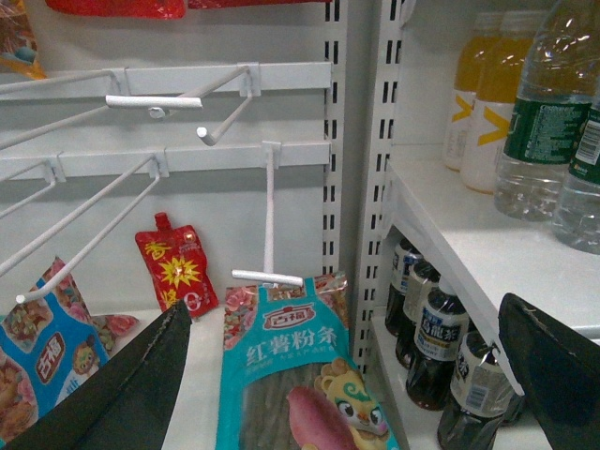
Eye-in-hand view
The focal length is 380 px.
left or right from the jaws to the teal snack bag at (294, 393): Left
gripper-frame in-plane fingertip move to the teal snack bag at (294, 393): Left by 24 mm; down by 298 mm
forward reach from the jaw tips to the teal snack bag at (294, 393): 197 mm
